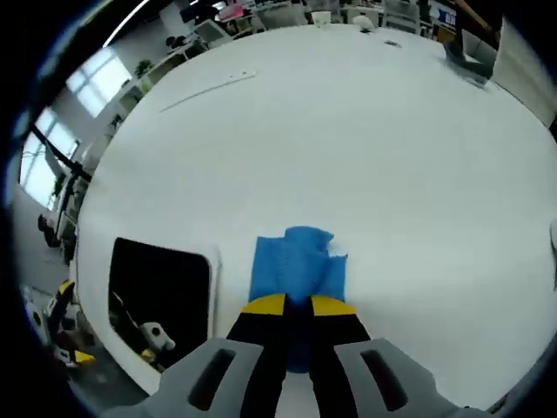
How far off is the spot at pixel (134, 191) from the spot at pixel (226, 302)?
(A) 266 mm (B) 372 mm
(A) 266 mm
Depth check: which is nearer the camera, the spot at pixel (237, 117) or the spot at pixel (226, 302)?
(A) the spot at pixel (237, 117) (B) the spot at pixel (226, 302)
(B) the spot at pixel (226, 302)
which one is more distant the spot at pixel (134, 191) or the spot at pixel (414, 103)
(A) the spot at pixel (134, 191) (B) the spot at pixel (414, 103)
(A) the spot at pixel (134, 191)
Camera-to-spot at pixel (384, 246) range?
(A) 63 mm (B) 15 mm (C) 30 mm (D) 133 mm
(D) 133 mm
